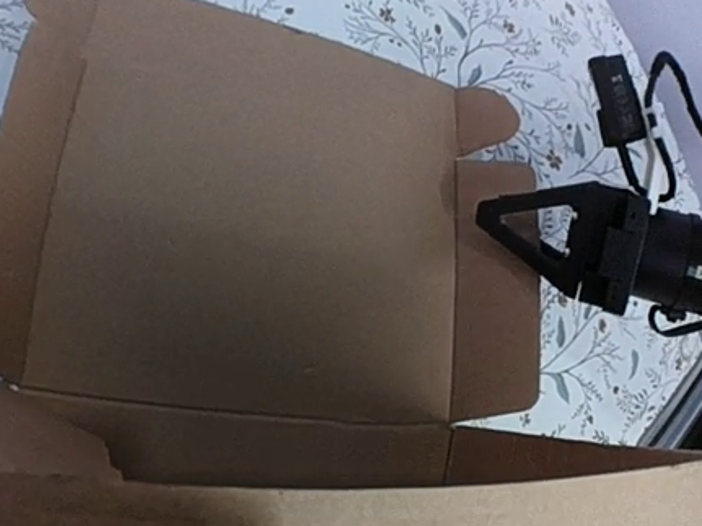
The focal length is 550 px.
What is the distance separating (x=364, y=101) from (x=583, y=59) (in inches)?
11.64

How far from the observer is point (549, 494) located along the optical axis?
0.13 m

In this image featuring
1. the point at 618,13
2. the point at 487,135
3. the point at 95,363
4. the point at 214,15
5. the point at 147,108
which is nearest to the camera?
the point at 95,363

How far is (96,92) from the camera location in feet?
0.88

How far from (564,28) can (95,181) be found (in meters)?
0.47

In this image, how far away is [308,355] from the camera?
0.30m

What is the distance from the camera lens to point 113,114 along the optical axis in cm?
26.9

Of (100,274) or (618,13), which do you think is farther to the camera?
(618,13)

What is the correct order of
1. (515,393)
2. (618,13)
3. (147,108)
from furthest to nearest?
(618,13), (515,393), (147,108)

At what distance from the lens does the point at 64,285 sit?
243 mm

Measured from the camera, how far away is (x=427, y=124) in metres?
0.38

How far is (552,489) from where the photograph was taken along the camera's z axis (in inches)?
5.18

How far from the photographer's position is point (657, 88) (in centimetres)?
59.6

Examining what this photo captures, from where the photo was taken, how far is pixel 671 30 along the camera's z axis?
0.57 meters

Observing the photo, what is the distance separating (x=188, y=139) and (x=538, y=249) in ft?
0.72

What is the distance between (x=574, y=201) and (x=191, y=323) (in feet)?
0.74

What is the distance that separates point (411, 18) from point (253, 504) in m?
0.39

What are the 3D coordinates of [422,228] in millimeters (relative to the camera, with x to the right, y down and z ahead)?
(46, -22, 356)

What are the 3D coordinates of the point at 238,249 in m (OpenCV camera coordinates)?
(-0.060, -0.007, 0.291)

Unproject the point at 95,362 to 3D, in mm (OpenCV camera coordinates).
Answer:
(-122, 48, 244)

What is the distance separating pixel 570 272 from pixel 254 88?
21.6 centimetres

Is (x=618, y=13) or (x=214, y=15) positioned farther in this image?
(x=618, y=13)

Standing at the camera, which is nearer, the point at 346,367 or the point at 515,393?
the point at 346,367
